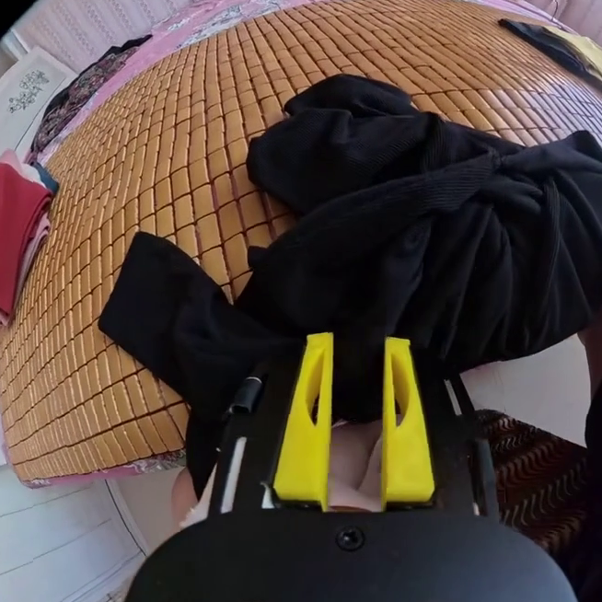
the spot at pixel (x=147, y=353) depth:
264 millimetres.
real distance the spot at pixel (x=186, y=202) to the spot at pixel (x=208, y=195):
33 millimetres.
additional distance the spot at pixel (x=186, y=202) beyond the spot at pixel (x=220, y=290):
55 millimetres.
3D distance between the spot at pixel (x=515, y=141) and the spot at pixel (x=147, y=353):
525 millimetres.
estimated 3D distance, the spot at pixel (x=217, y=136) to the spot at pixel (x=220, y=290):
243 millimetres.
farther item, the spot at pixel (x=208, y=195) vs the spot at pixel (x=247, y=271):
The spot at pixel (x=208, y=195).
